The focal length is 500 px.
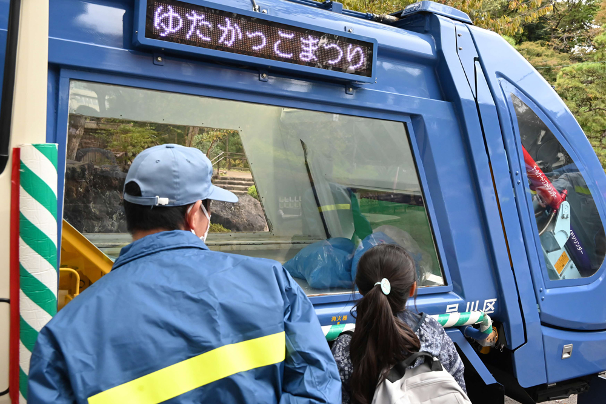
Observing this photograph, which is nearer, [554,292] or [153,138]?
[554,292]

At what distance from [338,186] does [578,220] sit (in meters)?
1.57

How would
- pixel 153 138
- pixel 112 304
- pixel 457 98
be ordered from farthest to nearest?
pixel 153 138 > pixel 457 98 > pixel 112 304

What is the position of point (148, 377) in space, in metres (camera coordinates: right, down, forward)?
(-0.31, 0.36, 1.01)

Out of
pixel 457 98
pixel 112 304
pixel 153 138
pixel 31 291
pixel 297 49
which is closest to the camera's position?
pixel 112 304

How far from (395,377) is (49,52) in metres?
1.57

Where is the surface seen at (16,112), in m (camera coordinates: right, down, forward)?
(-0.85, -0.27, 1.49)

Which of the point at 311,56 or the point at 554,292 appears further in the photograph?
the point at 554,292

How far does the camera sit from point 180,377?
40.4 inches

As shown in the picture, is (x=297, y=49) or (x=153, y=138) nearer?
(x=297, y=49)

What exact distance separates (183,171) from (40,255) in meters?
0.57

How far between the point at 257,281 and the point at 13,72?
1.02 meters

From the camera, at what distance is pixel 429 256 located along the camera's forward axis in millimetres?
2633

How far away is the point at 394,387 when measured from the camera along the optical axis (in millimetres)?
1560

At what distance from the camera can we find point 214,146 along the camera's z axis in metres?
3.83

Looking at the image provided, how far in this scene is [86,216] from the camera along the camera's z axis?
299cm

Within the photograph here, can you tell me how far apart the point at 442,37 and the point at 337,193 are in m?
1.43

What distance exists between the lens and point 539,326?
270 centimetres

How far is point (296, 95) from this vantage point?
87.0 inches

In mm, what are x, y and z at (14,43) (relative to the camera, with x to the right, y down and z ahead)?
(-875, -481, 1516)

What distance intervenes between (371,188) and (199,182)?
1985 millimetres

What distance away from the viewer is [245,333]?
109cm

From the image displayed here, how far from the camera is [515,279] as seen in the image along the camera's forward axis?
2.68m
